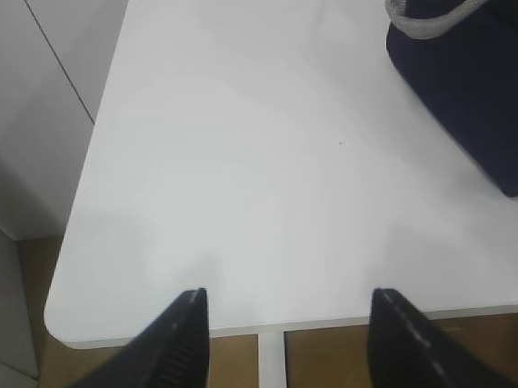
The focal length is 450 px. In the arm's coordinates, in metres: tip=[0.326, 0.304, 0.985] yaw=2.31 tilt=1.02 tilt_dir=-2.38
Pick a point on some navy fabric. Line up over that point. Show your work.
Navy fabric: at (497, 91)
Spot straight below the gripper: below the image
Error right in the image ≈ 0.154 m
Error up in the image ≈ 0.230 m
Image right, in the arm's axes = (cos(yaw), sin(yaw)) = (cos(2.31), sin(2.31)) = (-0.674, 0.739)
Image up, in the arm's axes = (-sin(yaw), cos(yaw)) = (-0.739, -0.674)
Move = error right × image right + error up × image up = 0.154 × (-0.674, 0.739) + 0.230 × (-0.739, -0.674) = (-0.274, -0.041) m
Target = tip + move = (0.326, 0.304) + (-0.274, -0.041) = (0.052, 0.263) m
Length of the move = √((-0.274)² + (-0.041)²) = 0.277 m
Lined up already (within 0.02 m)? 0.277 ≥ 0.02, so no
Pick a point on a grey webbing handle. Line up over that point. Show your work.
Grey webbing handle: at (417, 27)
Spot straight below the gripper: below the image
Error right in the image ≈ 0.090 m
Error up in the image ≈ 0.248 m
Image right, in the arm's axes = (cos(yaw), sin(yaw)) = (cos(2.31), sin(2.31)) = (-0.674, 0.739)
Image up, in the arm's axes = (-sin(yaw), cos(yaw)) = (-0.739, -0.674)
Move = error right × image right + error up × image up = 0.090 × (-0.674, 0.739) + 0.248 × (-0.739, -0.674) = (-0.244, -0.101) m
Target = tip + move = (0.326, 0.304) + (-0.244, -0.101) = (0.082, 0.203) m
Length of the move = √((-0.244)² + (-0.101)²) = 0.264 m
Lined up already (within 0.02 m)? 0.264 ≥ 0.02, so no
